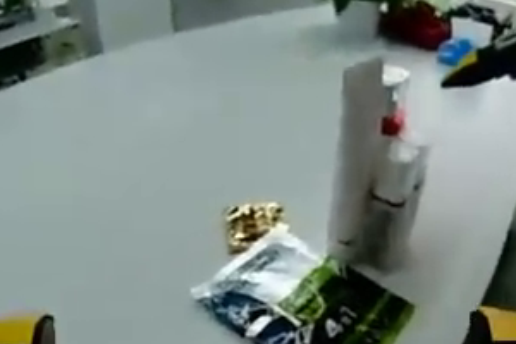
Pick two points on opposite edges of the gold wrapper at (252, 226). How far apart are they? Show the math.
True size ≈ 6.0 cm
Edge pixels: (226, 230), (284, 223)
Size in pixels = √((284 - 226)² + (230 - 223)²) = 58 px
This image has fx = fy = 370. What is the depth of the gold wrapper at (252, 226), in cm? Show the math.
Distance from the camera = focal length × true size / size in pixels = 370 × 6.0 / 58 = 38.3 cm
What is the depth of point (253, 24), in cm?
133.3
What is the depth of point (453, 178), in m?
0.425
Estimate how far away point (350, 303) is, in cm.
28.0
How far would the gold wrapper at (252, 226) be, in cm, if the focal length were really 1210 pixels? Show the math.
Distance from the camera = focal length × true size / size in pixels = 1210 × 6.0 / 58 = 125.2 cm
